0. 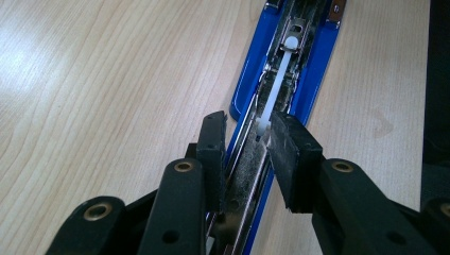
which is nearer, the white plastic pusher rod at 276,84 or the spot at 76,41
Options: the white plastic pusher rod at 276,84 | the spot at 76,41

the white plastic pusher rod at 276,84

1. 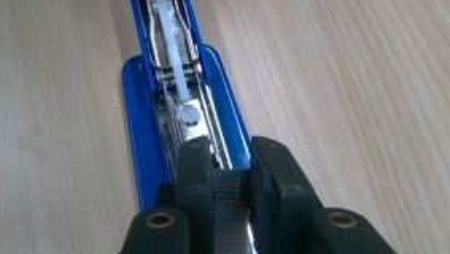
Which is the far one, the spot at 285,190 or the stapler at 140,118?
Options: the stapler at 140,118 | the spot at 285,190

the stapler at 140,118

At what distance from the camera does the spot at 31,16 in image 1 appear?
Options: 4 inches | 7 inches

7 inches

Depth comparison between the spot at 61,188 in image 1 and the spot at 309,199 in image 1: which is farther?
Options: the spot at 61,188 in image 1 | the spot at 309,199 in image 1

the spot at 61,188 in image 1

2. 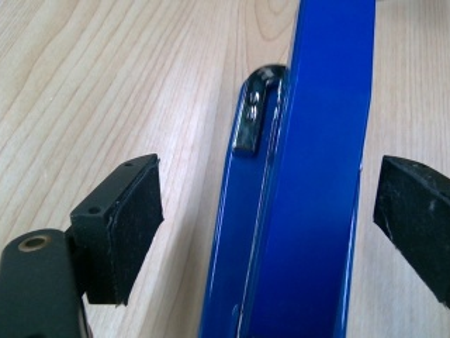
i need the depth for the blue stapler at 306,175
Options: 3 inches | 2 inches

3 inches

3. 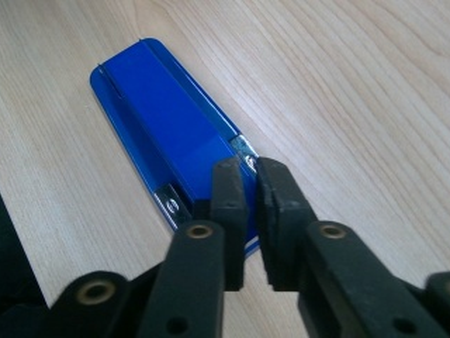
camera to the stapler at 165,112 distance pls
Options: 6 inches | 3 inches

6 inches

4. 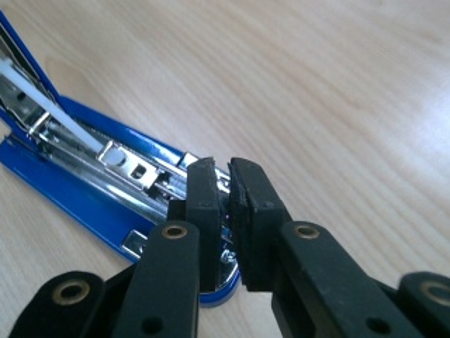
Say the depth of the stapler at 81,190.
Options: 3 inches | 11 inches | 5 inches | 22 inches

5 inches

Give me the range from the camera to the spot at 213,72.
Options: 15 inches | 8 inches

8 inches

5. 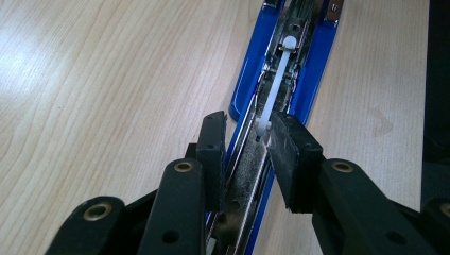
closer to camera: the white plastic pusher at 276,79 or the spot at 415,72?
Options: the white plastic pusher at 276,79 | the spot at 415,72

the white plastic pusher at 276,79

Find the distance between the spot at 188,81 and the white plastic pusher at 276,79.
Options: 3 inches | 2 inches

3 inches

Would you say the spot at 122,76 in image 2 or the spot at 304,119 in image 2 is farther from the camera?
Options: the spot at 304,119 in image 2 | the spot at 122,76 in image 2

the spot at 122,76 in image 2

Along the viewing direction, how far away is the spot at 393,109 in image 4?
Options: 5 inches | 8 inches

8 inches

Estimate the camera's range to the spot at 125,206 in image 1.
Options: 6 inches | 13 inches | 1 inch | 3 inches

6 inches

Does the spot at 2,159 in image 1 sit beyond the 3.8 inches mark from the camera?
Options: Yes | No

Yes

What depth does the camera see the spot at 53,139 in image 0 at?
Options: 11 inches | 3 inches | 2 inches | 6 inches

6 inches

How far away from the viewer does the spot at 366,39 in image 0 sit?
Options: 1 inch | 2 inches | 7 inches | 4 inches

7 inches

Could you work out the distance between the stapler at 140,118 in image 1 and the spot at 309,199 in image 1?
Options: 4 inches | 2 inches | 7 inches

4 inches

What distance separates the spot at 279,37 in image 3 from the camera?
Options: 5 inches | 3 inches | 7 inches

7 inches

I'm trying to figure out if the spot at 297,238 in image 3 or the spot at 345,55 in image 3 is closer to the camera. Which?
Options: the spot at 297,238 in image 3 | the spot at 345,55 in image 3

the spot at 297,238 in image 3

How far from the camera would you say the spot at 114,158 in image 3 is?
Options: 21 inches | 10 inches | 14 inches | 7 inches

7 inches

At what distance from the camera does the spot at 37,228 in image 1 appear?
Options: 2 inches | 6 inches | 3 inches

6 inches

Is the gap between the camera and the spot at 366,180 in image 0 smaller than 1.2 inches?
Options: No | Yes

No

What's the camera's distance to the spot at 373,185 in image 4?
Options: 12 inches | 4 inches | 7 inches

7 inches

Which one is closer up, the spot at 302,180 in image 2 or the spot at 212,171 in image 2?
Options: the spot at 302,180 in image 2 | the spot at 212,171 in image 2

the spot at 302,180 in image 2

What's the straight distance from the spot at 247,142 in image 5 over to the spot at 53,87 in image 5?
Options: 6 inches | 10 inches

6 inches

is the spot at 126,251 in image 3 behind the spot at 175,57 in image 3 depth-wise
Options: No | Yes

No

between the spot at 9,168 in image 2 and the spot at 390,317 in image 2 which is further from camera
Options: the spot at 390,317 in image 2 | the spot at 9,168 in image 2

the spot at 9,168 in image 2

